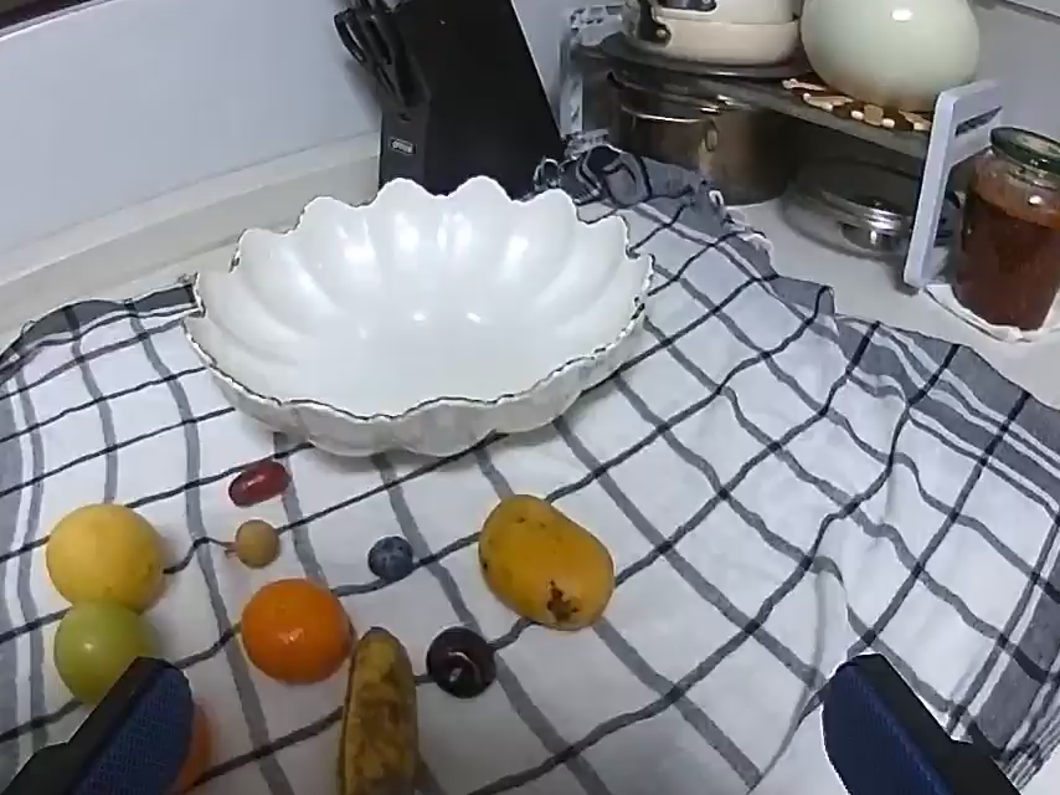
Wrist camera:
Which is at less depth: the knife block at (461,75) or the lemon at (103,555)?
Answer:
the lemon
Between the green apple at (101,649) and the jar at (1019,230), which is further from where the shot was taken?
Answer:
the jar
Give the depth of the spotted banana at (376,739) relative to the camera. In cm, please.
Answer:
26.5 centimetres
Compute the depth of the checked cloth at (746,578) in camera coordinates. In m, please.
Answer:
0.348 metres
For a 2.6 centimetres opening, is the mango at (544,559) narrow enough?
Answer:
no
